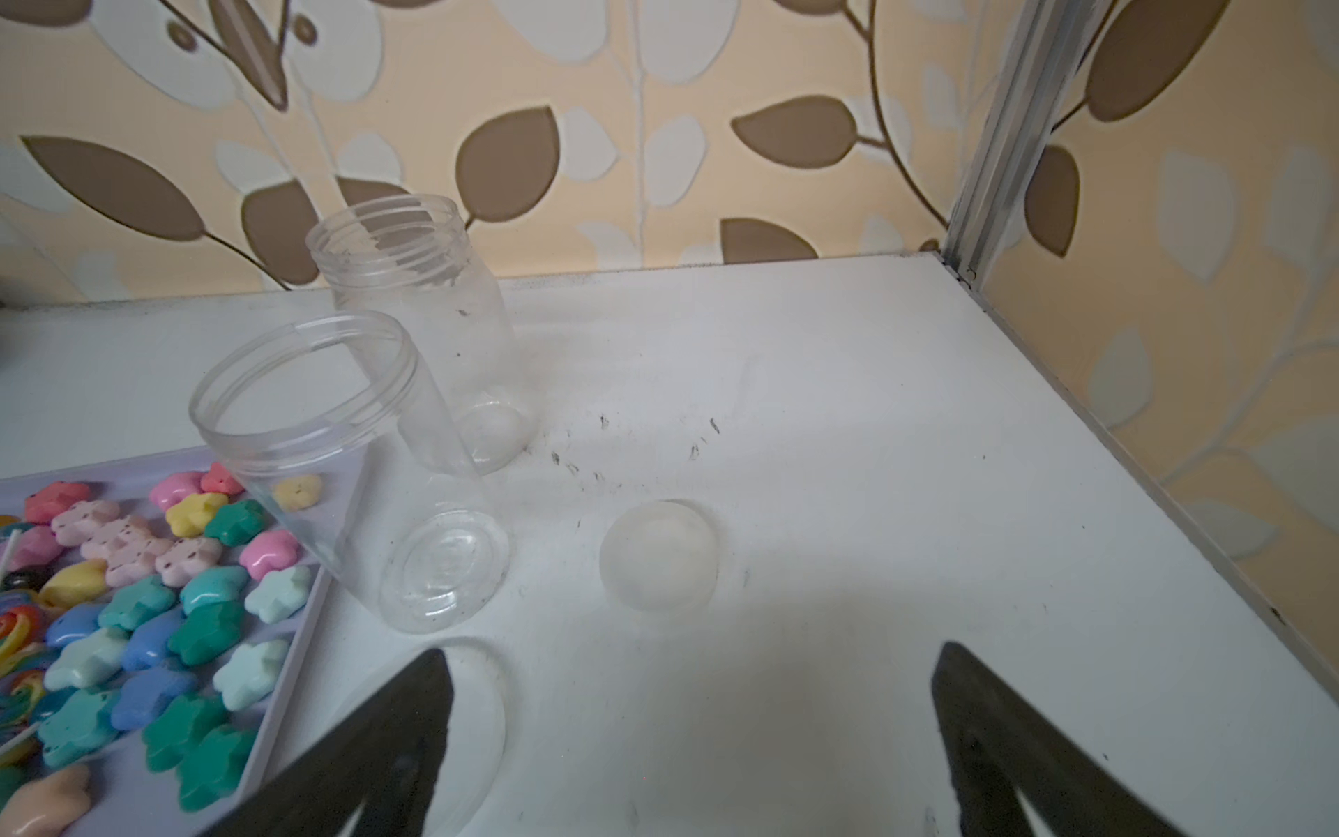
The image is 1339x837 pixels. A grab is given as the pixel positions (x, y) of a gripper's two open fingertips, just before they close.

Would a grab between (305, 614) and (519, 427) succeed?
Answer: No

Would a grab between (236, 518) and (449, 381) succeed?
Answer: Yes

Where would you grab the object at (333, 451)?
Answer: [[214, 513], [461, 380]]

